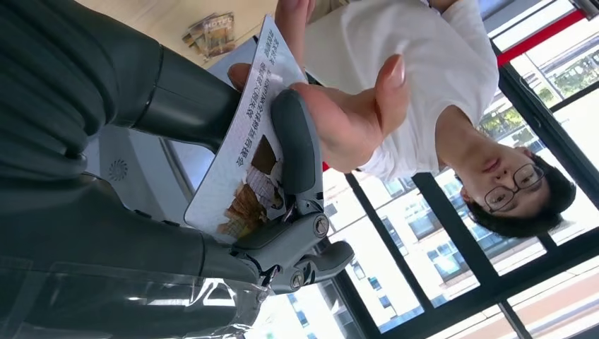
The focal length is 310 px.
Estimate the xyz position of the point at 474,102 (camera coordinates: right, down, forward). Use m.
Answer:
(0.375, -0.153, 0.645)

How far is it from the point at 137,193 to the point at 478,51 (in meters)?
1.163

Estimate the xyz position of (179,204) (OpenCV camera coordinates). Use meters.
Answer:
(-0.483, 0.124, 1.224)

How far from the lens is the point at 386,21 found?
649 mm

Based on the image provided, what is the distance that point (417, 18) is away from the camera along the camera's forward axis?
646mm

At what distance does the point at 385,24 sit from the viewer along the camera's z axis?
25.55 inches

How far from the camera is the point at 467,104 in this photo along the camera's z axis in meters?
0.644

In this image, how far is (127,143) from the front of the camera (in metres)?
1.183

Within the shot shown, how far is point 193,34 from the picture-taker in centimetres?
51.3

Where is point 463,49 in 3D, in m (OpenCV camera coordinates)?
(0.351, -0.265, 0.641)

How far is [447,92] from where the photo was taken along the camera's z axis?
2.105 feet

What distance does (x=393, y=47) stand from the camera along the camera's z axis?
0.650m

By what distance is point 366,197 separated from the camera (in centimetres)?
308.1
